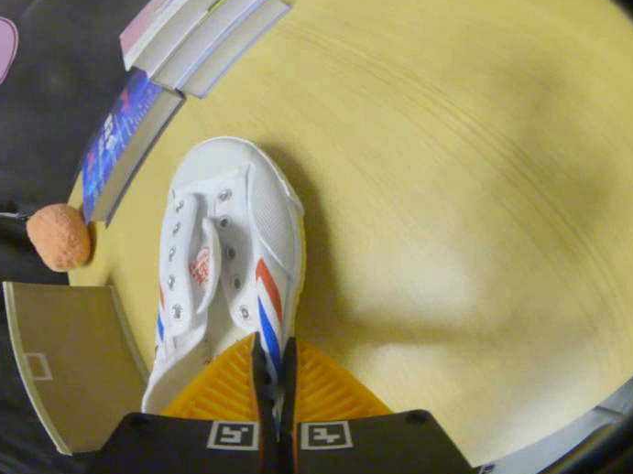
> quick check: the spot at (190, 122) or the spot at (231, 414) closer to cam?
The spot at (231, 414).
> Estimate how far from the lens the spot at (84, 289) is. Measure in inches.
12.2 in.
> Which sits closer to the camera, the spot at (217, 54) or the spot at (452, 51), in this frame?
The spot at (452, 51).
